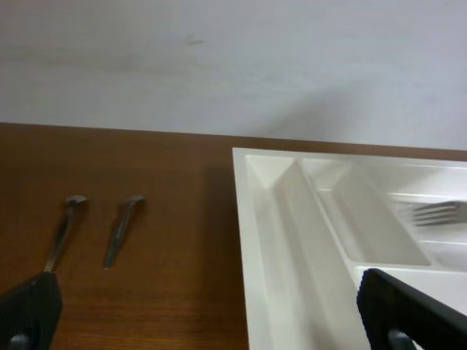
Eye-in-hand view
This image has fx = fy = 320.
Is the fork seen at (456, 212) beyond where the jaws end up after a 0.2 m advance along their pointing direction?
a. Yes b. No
a. Yes
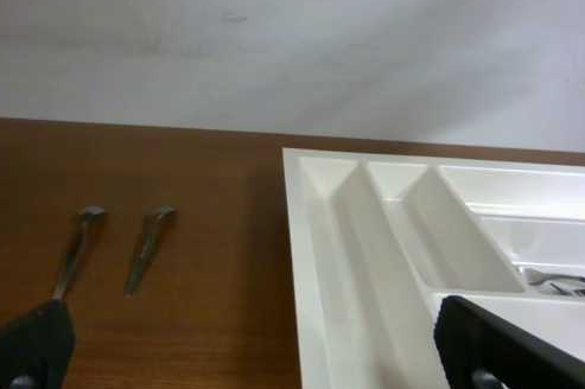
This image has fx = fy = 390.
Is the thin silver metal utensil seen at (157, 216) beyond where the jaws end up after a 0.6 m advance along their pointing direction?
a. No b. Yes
a. No
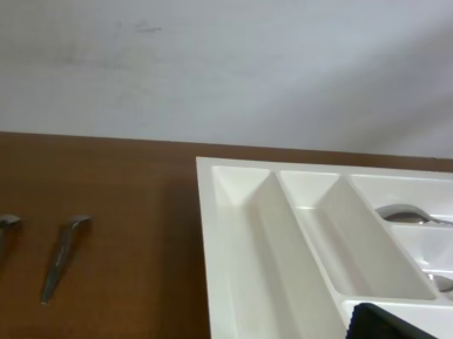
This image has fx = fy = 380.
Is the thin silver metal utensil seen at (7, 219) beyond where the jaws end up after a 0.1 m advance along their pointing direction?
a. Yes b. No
a. Yes
